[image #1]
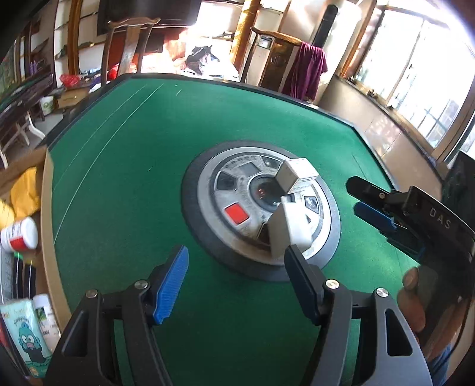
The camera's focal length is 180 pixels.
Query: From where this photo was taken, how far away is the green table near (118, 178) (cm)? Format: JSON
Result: {"answer_cm": 19.7}
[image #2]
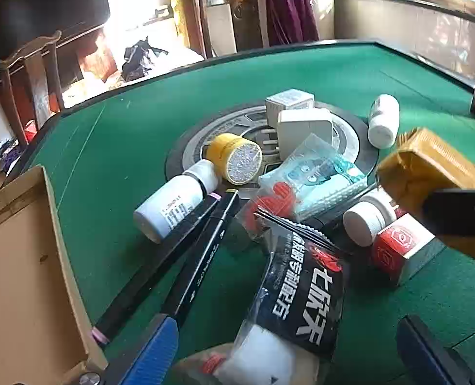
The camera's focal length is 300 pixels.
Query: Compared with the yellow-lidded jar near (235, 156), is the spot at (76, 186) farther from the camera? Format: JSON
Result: {"answer": true}
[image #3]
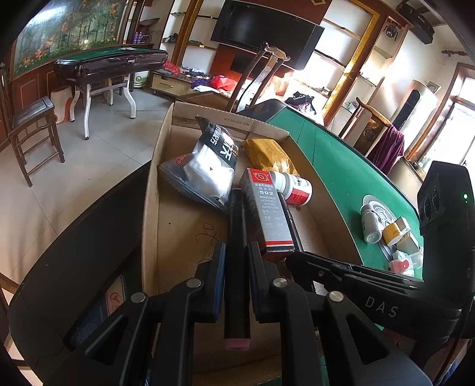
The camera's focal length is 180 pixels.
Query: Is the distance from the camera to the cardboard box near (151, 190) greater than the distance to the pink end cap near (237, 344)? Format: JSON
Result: {"answer": true}
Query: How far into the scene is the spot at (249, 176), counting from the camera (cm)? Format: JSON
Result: {"answer_cm": 18.1}
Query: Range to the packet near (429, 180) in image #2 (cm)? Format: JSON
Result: {"answer_cm": 9.7}
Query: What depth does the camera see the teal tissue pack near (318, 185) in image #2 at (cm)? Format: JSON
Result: {"answer_cm": 22.2}
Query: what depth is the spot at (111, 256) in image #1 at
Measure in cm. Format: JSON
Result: {"answer_cm": 14.3}
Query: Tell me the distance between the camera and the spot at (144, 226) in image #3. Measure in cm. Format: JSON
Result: {"answer_cm": 10.2}
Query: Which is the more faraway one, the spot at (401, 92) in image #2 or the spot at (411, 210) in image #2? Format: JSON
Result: {"answer": "spot at (401, 92) in image #2"}
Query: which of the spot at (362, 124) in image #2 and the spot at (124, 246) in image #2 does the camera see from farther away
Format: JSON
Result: {"answer": "spot at (362, 124) in image #2"}
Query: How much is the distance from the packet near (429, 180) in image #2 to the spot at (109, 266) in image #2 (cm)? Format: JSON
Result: {"answer_cm": 23.0}
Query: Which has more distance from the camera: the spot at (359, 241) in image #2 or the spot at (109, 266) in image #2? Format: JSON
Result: {"answer": "spot at (109, 266) in image #2"}
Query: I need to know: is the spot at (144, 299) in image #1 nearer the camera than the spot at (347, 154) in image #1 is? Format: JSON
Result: {"answer": true}
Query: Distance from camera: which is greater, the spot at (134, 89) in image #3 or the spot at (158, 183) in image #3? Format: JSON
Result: {"answer": "spot at (134, 89) in image #3"}
